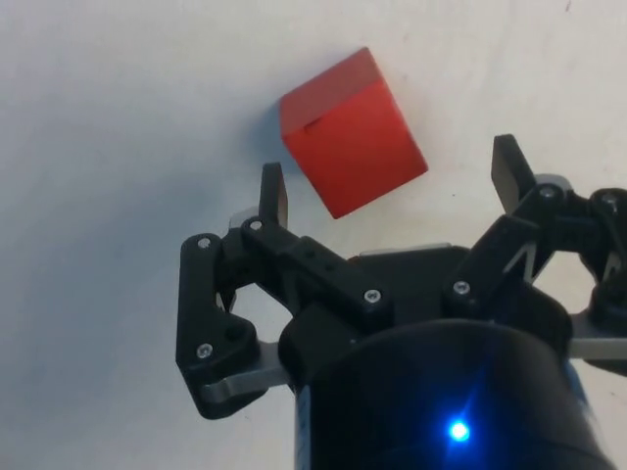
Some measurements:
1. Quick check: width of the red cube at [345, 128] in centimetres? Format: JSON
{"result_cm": 4.9}
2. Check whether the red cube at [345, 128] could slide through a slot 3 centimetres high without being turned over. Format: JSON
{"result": false}
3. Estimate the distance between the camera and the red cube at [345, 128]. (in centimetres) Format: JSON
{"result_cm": 25.7}
